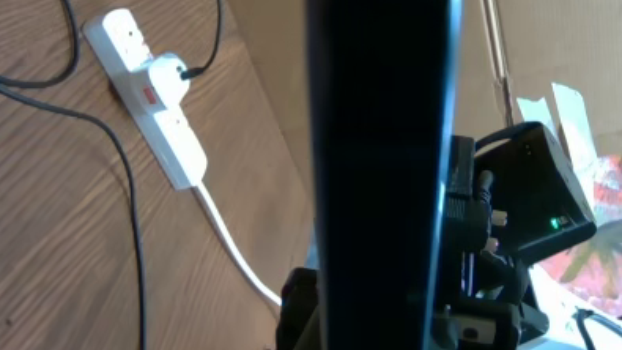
Prompt: Which is closer to the camera if you compare the surface at (99, 133) and the surface at (37, 156)? Use a full sentence.
Response: In this photo, of the surface at (99, 133) and the surface at (37, 156), the one closer to the camera is the surface at (37, 156).

Prompt: Give me the depth of the surface at (619, 177). Use a full sentence.
Response: In camera coordinates, the surface at (619, 177) has a depth of 39.0 in.

Prompt: I'd like the distance from the camera to the surface at (37, 322). Use a full sentence.
Response: Along the camera's viewing axis, the surface at (37, 322) is 16.2 in out.

Prompt: Can you tell how far the surface at (22, 115) is from the camera? Use a full sentence.
Response: The surface at (22, 115) lies at roughly 17.2 in from the camera.

Prompt: Depth to the surface at (597, 175), please. Use a full sentence.
Response: The picture puts the surface at (597, 175) at a depth of 39.1 in.

